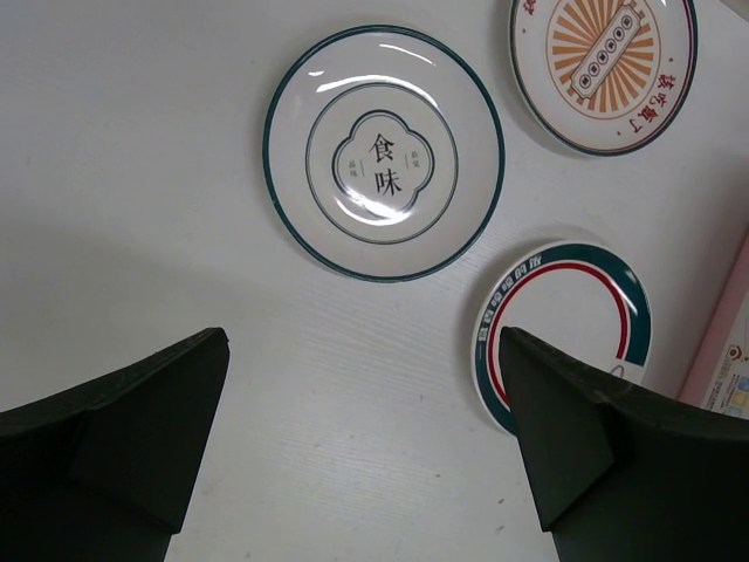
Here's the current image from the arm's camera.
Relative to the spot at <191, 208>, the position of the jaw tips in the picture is lower.
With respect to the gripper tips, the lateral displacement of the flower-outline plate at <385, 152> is 1.2 cm to the right.
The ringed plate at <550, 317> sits 29.2 cm from the gripper's fingertips.
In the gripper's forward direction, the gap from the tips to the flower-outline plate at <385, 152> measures 21.0 cm.
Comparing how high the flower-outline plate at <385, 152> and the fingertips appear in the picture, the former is higher.
